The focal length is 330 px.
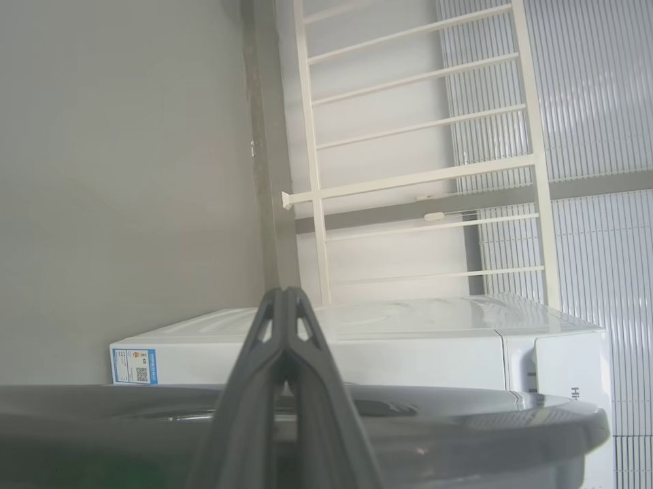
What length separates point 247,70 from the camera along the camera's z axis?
1.293 metres

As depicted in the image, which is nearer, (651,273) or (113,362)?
(113,362)

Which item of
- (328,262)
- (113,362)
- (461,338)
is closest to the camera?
(461,338)

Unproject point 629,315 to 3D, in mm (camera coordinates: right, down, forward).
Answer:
(1100, 259, 1251)

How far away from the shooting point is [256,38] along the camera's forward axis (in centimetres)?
128.6

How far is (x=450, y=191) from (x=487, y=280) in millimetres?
363

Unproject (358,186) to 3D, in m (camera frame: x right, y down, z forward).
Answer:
(0.123, -0.223, 1.312)

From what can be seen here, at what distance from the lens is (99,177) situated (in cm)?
63.7

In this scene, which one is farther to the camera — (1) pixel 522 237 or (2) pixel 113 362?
(1) pixel 522 237

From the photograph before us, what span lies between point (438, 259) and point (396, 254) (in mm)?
161

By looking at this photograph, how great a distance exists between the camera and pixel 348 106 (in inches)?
52.35

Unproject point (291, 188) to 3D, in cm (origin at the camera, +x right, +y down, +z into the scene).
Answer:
(-15.2, -24.2, 144.8)

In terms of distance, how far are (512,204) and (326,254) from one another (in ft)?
2.348

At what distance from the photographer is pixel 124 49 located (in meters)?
0.727

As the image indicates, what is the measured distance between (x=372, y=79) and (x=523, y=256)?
870 millimetres

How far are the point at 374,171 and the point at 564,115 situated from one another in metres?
0.708

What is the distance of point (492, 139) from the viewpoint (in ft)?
4.142

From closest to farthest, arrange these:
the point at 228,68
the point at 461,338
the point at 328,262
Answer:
the point at 461,338 → the point at 228,68 → the point at 328,262

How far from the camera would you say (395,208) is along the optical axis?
4.431 feet

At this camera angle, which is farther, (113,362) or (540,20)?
(540,20)

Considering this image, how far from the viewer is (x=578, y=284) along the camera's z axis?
1.262 m

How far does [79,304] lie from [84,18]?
1.904 feet

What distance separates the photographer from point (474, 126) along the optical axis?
1269 millimetres
